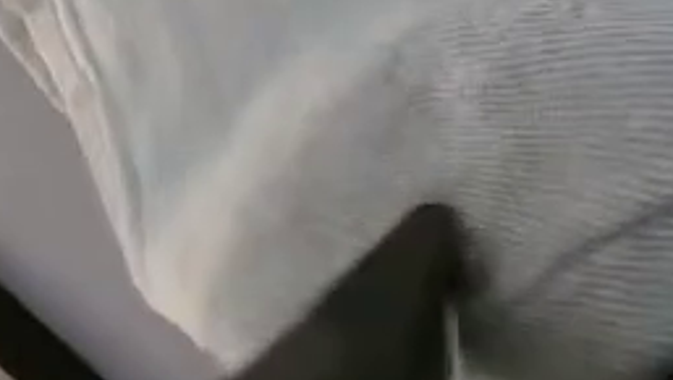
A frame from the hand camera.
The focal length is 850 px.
Operator: Which of the spot at (27, 365) and the spot at (82, 1) is the camera farther from?
Robot: spot at (27, 365)
Operator: What's the camera's distance to the spot at (485, 72) in cm? Number only.
Robot: 10.5
Operator: What's the distance to the spot at (569, 56) from the camera position in cm? Number only.
Robot: 9.5
Operator: For this image, is the camera closer to the spot at (113, 321) or not, when compared with the spot at (388, 140)? Answer yes or no.
Robot: No.
Operator: Can you measure the spot at (388, 140) to the spot at (82, 1) in cm? Number only.
Robot: 11.3
